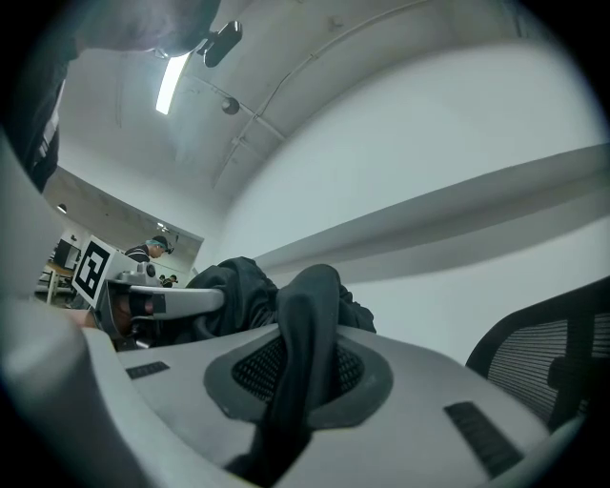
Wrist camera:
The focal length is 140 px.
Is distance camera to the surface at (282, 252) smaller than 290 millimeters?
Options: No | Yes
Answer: No
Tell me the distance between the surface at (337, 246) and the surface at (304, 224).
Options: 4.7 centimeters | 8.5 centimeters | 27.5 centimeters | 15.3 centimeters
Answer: 15.3 centimeters
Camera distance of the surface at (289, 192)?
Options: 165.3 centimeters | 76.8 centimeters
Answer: 76.8 centimeters
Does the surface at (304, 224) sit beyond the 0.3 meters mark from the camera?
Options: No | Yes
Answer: Yes
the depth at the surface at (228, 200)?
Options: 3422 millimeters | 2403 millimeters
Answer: 2403 millimeters
